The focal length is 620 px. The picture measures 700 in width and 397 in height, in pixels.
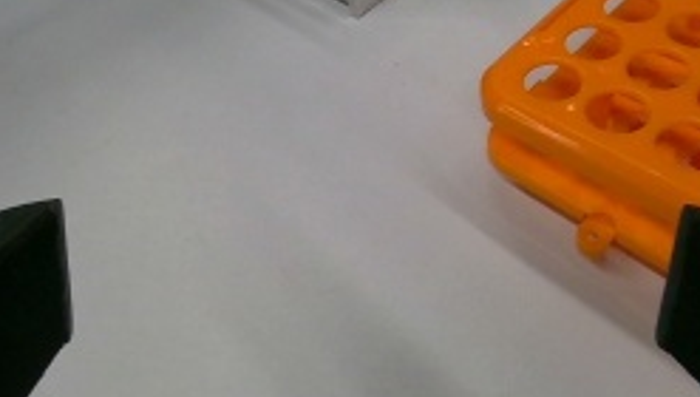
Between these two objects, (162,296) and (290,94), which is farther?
(290,94)

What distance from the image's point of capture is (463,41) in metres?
0.294

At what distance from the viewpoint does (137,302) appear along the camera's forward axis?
0.793 ft

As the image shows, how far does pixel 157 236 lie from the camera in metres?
0.259

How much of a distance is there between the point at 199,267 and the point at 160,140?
0.260ft

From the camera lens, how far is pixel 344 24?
315 millimetres

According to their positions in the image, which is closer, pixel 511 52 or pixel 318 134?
pixel 511 52

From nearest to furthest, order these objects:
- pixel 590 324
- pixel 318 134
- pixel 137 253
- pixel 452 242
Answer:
pixel 590 324 → pixel 452 242 → pixel 137 253 → pixel 318 134

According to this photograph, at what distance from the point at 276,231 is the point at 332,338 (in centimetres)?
5.3

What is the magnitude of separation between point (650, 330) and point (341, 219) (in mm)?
113

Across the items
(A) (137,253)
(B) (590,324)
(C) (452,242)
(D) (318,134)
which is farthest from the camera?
(D) (318,134)

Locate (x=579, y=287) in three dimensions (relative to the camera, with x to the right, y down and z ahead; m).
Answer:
(0.077, 0.030, 0.215)

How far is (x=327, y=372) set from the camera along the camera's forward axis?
213 millimetres

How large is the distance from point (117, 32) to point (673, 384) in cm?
32.0

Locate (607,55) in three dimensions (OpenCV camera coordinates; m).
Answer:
(0.087, -0.049, 0.213)

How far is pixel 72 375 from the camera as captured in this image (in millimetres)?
227

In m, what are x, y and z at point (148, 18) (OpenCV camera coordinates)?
(-0.119, -0.107, 0.351)

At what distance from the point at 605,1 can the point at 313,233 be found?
0.137 m

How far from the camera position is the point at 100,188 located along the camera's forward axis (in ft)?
0.919

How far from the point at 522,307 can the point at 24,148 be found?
0.254 m

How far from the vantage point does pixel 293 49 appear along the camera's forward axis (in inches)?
12.30

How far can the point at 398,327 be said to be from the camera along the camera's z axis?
218mm

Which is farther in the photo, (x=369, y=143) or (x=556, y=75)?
(x=369, y=143)
